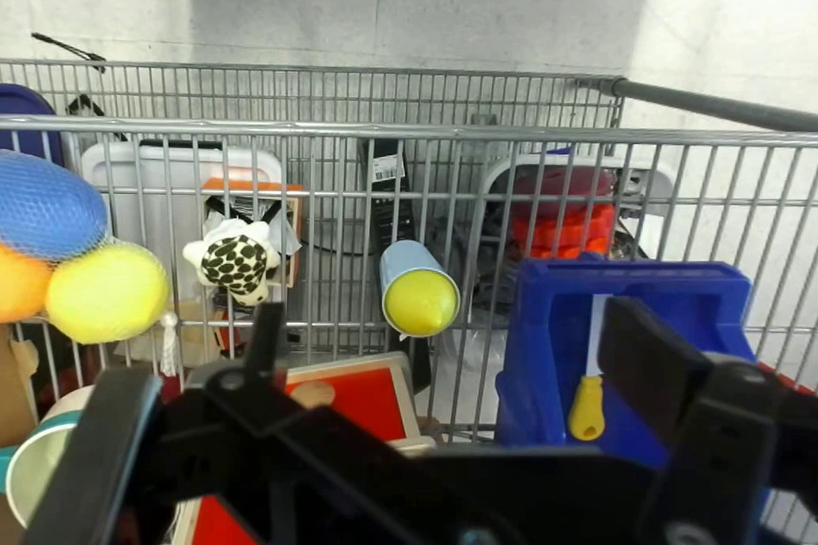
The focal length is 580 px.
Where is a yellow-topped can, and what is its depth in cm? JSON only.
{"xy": [421, 292], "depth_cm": 35.8}
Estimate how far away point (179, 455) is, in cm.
10.5
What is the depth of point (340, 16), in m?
1.023
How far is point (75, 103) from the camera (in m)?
1.043
